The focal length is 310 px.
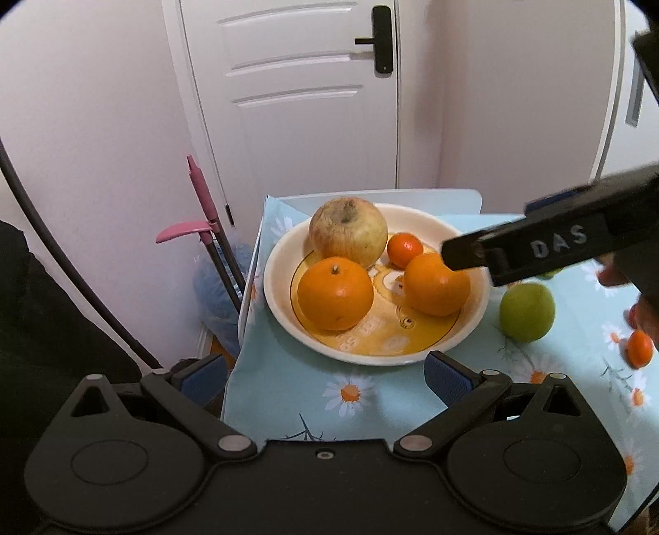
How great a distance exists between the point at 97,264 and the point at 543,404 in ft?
2.555

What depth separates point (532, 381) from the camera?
0.205 m

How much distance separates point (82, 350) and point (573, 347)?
60.3cm

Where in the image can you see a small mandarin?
[640,348]

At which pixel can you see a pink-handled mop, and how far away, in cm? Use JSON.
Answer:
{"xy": [202, 197], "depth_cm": 43.6}

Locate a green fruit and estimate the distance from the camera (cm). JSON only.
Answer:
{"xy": [526, 307], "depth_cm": 20.8}

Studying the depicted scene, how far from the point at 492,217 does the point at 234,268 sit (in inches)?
17.45

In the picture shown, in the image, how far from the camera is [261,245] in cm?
28.4

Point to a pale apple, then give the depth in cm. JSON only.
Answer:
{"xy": [348, 236], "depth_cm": 25.7}

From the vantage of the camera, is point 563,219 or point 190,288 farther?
point 190,288

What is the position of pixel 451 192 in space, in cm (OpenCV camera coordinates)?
(15.2, -11.4, 34.4)

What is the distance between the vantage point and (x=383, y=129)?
107.6cm

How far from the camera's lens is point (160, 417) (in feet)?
0.248

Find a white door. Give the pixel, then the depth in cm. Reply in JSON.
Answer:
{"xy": [297, 82], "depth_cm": 93.7}

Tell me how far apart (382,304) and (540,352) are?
15.6cm

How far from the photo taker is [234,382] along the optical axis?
205mm

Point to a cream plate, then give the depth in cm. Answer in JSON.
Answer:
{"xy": [473, 324], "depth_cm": 21.0}

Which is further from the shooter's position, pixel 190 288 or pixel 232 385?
pixel 190 288

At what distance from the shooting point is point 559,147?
0.446m

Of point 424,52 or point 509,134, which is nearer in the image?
point 509,134

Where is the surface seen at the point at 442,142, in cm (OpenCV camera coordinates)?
(47.3, -58.7, 110.3)

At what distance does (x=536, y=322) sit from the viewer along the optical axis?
20.4 cm

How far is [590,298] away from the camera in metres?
0.254
